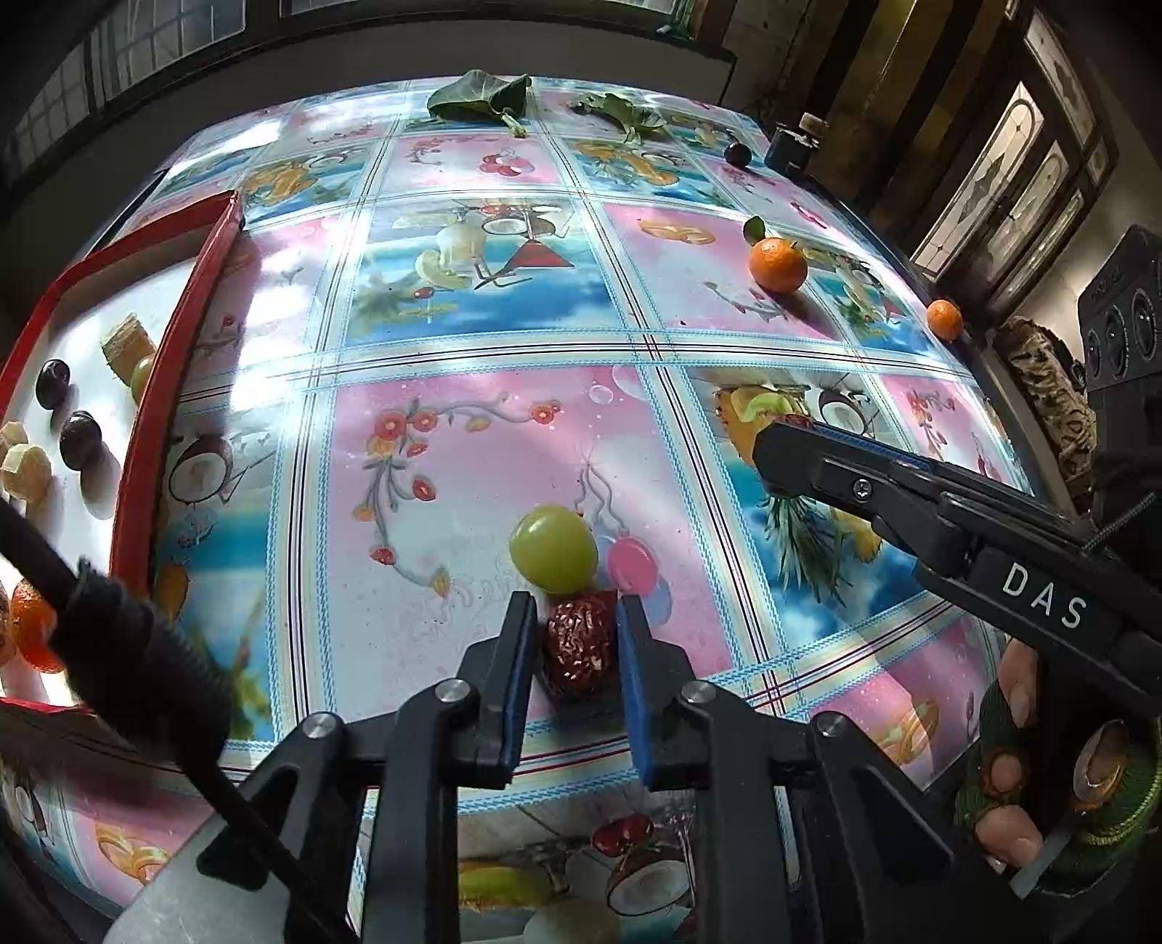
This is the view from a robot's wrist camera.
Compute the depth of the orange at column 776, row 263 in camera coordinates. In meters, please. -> 0.220 m, roughly.
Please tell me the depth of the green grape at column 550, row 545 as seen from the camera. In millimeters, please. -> Its depth is about 118 mm.
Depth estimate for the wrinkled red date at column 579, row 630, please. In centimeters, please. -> It's 11.5 cm away.
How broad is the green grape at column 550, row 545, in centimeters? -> Roughly 2.5 cm.
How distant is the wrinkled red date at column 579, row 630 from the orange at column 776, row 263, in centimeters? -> approx 23.2 cm
